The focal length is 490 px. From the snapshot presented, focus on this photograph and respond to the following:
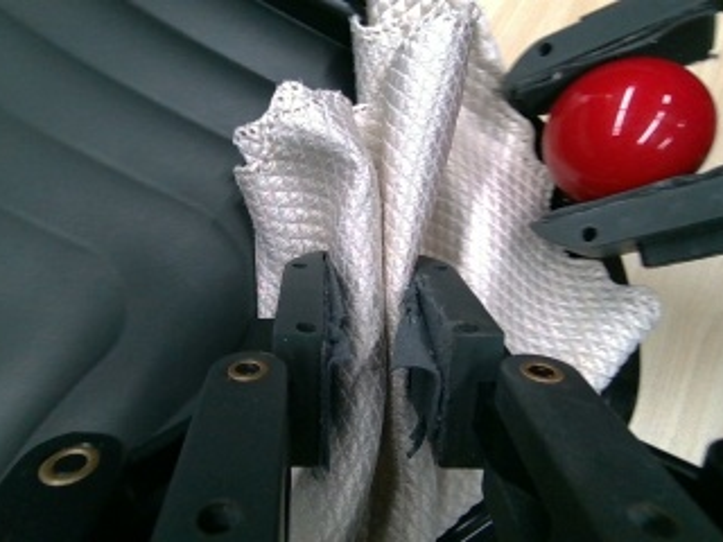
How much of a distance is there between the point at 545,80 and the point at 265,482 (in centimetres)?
10.1

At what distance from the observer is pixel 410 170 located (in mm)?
94

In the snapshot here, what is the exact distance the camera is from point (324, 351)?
7.6 centimetres

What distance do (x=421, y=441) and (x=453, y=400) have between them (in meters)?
0.015

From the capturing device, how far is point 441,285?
89 millimetres

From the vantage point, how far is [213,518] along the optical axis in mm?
48

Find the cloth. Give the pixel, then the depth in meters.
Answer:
(387, 204), 0.096 meters

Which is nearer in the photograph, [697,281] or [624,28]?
[624,28]

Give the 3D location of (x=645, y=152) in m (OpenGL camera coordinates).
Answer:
(0.054, 0.023, -0.098)

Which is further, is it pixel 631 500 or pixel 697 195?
pixel 697 195

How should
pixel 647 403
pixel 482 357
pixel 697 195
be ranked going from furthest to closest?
pixel 647 403
pixel 697 195
pixel 482 357

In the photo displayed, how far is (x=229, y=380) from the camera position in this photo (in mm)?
67

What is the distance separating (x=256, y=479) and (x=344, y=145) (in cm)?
6.2

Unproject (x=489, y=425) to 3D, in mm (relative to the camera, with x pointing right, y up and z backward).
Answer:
(18, -22, -70)

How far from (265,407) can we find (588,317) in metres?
0.079

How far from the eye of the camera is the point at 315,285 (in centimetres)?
8.9

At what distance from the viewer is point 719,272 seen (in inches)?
9.54

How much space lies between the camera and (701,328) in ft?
0.767
